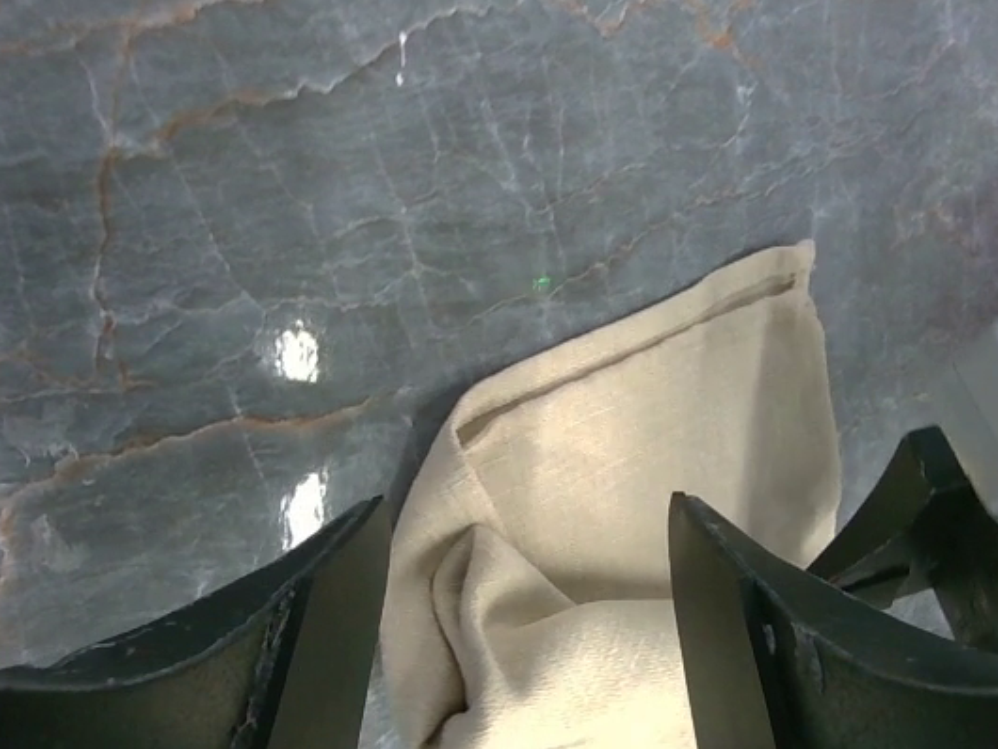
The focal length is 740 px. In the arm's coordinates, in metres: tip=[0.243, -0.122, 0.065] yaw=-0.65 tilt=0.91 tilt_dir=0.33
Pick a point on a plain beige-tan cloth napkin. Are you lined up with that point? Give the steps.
Plain beige-tan cloth napkin: at (531, 652)
Going straight down, the gripper lands at: (399, 464)
Error right in the picture ~ 0.024 m
Error up in the picture ~ -0.050 m
Picture right, in the arm's axes = (cos(yaw), sin(yaw)) = (cos(-0.65), sin(-0.65)) = (0.796, -0.605)
Picture up, in the arm's axes = (-sin(yaw), cos(yaw)) = (0.605, 0.796)
Move = error right * picture right + error up * picture up = 0.024 * (0.796, -0.605) + (-0.050) * (0.605, 0.796) = (-0.011, -0.054) m
New position = tip + move = (0.243, -0.122) + (-0.011, -0.054) = (0.232, -0.176) m
Distance to move = sqrt((-0.011)**2 + (-0.054)**2) = 0.055 m
Lined up (within 0.02 m)? 0.055 >= 0.02, so no
